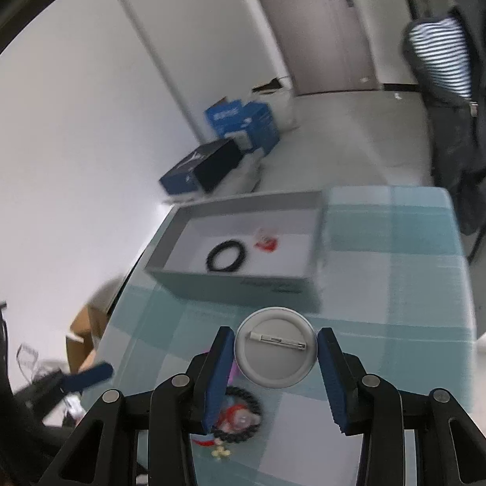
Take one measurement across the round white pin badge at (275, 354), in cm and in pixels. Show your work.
Actual size ≈ 4.1 cm
Edges: (275, 306), (275, 389)
Size in pixels = 389 - 306 = 83 px
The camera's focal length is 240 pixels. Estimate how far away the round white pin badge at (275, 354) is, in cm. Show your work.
Depth = focal length × actual size / size in pixels = 240 × 4.1 / 83 = 11.9 cm
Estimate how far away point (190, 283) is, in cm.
23.1
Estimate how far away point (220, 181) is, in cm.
103.7
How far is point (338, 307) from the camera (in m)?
0.216
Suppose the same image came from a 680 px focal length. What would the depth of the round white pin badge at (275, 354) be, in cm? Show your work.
Depth = focal length × actual size / size in pixels = 680 × 4.1 / 83 = 33.6 cm
